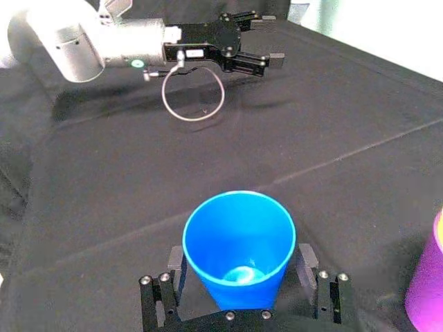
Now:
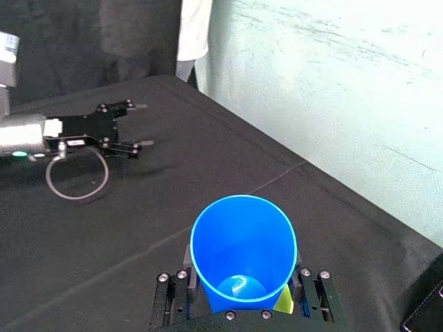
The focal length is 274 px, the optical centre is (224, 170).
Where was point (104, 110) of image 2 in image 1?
[227, 19]
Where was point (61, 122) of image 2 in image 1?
[180, 30]
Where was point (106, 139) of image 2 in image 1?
[229, 48]
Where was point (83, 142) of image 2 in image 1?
[202, 54]
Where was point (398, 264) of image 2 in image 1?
out of view
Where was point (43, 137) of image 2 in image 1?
[163, 43]
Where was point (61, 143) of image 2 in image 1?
[180, 52]
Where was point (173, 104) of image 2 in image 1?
[288, 44]
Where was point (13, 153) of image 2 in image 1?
[132, 62]
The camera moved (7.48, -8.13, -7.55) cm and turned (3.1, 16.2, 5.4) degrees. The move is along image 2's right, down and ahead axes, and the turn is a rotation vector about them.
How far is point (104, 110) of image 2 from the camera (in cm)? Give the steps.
In image 1: (227, 19)
Lens distortion: small
Corrected for the turn = (227, 19) rotated by (-3.1, -16.2, -5.4) degrees = (135, 36)
Disparity in y = 36 − 110 = -74 px
Pixels from centre = 36 − 170 = -134 px
Depth = (focal length × move down − pixels from centre × move ahead) / disparity = (274 × (-8.13) − (-134) × (-7.55)) / (-74) = (-2227.62 − 1011.7) / (-74) = -3239.32 / (-74) = 43.8 cm
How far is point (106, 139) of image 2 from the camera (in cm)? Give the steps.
In image 1: (229, 48)
Lens distortion: small
Corrected for the turn = (229, 48) rotated by (-3.1, -16.2, -5.4) degrees = (139, 65)
Disparity in y = 65 − 139 = -74 px
Pixels from centre = 65 − 170 = -105 px
Depth = (focal length × move down − pixels from centre × move ahead) / disparity = (274 × (-8.13) − (-105) × (-7.55)) / (-74) = (-2227.62 − 792.75) / (-74) = -3020.37 / (-74) = 40.8 cm
